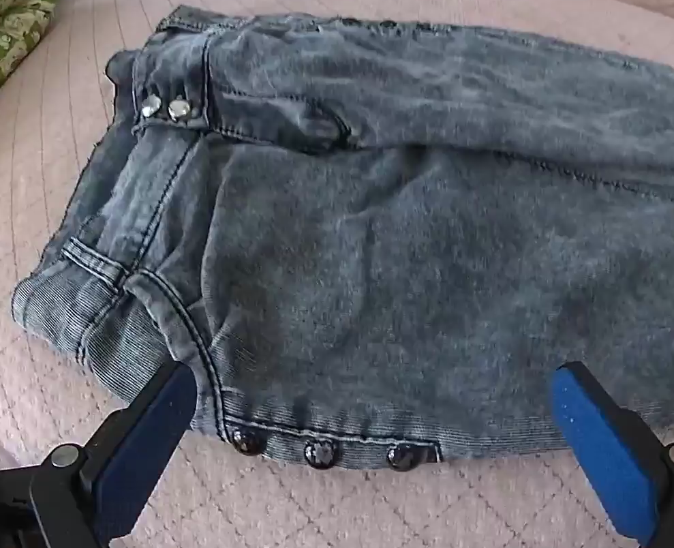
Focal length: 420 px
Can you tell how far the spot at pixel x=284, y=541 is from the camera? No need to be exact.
I'd say 153 mm.

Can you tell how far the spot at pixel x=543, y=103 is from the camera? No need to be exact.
I'd say 264 mm.

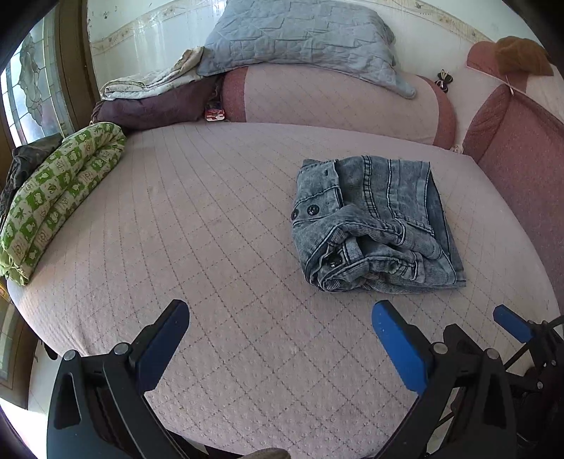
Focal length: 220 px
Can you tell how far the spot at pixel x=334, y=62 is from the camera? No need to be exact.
I'd say 449 mm.

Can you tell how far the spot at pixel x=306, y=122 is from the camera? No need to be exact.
I'd say 574 mm.

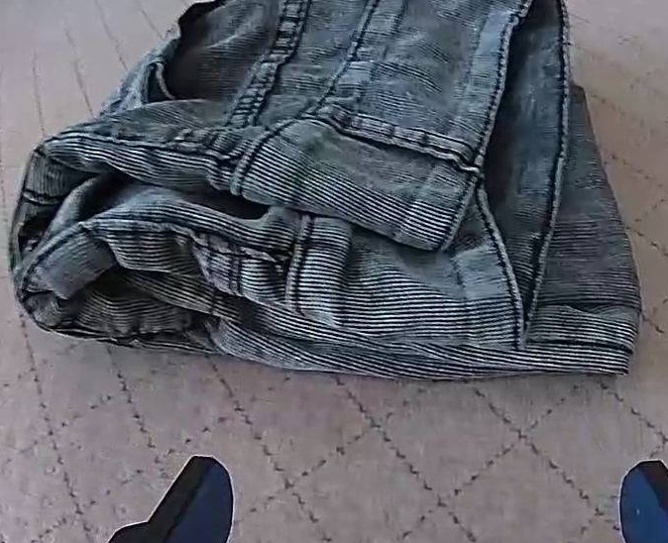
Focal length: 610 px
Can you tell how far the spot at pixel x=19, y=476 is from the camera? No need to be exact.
I'd say 191 mm.

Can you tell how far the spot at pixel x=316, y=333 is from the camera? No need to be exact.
I'd say 194 mm.

